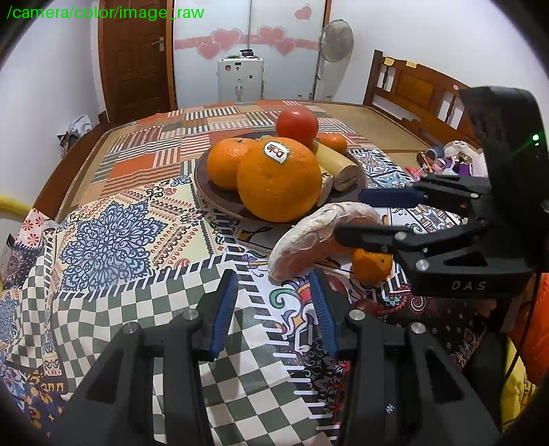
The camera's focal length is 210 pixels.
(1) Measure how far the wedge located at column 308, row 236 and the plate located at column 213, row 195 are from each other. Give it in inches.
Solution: Going straight from the wedge located at column 308, row 236 to the plate located at column 213, row 195 covers 4.0 inches.
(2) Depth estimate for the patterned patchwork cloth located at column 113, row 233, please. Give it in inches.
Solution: Judging by eye, the patterned patchwork cloth located at column 113, row 233 is 7.1 inches from the camera.
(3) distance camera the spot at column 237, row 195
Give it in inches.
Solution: The distance from the camera to the spot at column 237, row 195 is 8.1 inches.
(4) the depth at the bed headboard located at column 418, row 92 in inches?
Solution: Looking through the camera, the bed headboard located at column 418, row 92 is about 38.0 inches away.
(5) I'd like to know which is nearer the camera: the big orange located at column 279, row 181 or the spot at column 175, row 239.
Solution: Comparing the big orange located at column 279, row 181 and the spot at column 175, row 239, the smaller distance from the camera belongs to the big orange located at column 279, row 181.
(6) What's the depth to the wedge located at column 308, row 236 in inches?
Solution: From the viewpoint of this photo, the wedge located at column 308, row 236 is 5.6 inches away.
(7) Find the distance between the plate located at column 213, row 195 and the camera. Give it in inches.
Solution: In this image, the depth of the plate located at column 213, row 195 is roughly 7.7 inches.
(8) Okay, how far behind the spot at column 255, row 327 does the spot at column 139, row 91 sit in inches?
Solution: How much farther the spot at column 139, row 91 is than the spot at column 255, row 327 from the camera: 63.7 inches.
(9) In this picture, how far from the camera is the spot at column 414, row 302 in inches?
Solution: The z-distance from the camera to the spot at column 414, row 302 is 5.6 inches.
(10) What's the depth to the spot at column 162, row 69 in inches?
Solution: In this image, the depth of the spot at column 162, row 69 is roughly 66.3 inches.
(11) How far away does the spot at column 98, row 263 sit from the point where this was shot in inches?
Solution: The camera sees the spot at column 98, row 263 at a depth of 6.0 inches.
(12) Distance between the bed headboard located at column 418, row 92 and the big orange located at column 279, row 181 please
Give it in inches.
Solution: The distance from the bed headboard located at column 418, row 92 to the big orange located at column 279, row 181 is 59.5 inches.
